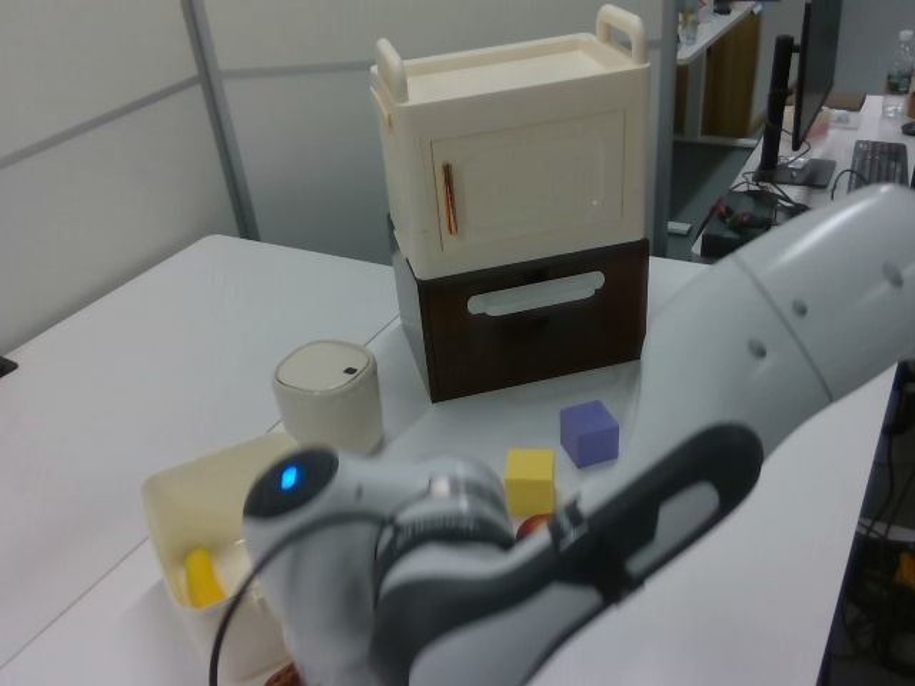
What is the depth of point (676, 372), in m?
0.507
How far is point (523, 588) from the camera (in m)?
0.486
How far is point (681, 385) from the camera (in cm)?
50.1
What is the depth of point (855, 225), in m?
0.496
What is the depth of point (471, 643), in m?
0.485
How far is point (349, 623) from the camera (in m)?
0.586
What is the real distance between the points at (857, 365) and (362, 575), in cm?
33.3
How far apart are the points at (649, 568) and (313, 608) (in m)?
0.219
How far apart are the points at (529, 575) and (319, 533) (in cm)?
14.1
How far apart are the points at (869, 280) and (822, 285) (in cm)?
2.5
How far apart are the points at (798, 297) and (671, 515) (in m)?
0.142
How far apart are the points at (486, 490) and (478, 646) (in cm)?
12.3
